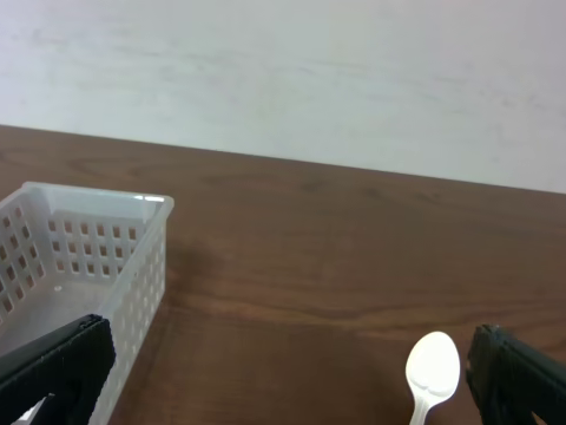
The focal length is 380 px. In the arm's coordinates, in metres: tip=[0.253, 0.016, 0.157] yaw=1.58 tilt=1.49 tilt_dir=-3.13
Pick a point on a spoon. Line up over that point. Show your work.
Spoon: pixel (434, 370)
Going straight down, the gripper lands: below the picture
Gap right in the picture ~ 0.114 m
Gap up in the picture ~ 0.125 m
Picture right, in the arm's axes = (cos(yaw), sin(yaw)) = (cos(1.58), sin(1.58)) = (-0.009, 1.000)
Picture up, in the arm's axes = (-sin(yaw), cos(yaw)) = (-1.000, -0.009)
Move = gap right * picture right + gap up * picture up = 0.114 * (-0.009, 1.000) + 0.125 * (-1.000, -0.009) = (-0.126, 0.113) m
Target = tip + move = (0.253, 0.016) + (-0.126, 0.113) = (0.127, 0.129) m
Length of the move = sqrt((-0.126)**2 + 0.113**2) = 0.169 m
Already lined up (within 0.02 m)? 0.169 >= 0.02, so no
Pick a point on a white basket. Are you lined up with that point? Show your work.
White basket: pixel (57, 260)
Going straight down, the gripper lands: below the picture
Gap right in the picture ~ -0.198 m
Gap up in the picture ~ 0.201 m
Picture right, in the arm's axes = (cos(yaw), sin(yaw)) = (cos(1.58), sin(1.58)) = (-0.009, 1.000)
Picture up, in the arm's axes = (-sin(yaw), cos(yaw)) = (-1.000, -0.009)
Move = gap right * picture right + gap up * picture up = -0.198 * (-0.009, 1.000) + 0.201 * (-1.000, -0.009) = (-0.199, -0.200) m
Target = tip + move = (0.253, 0.016) + (-0.199, -0.200) = (0.054, -0.184) m
Length of the move = sqrt((-0.199)**2 + (-0.200)**2) = 0.282 m
Lined up (within 0.02 m)? 0.282 >= 0.02, so no
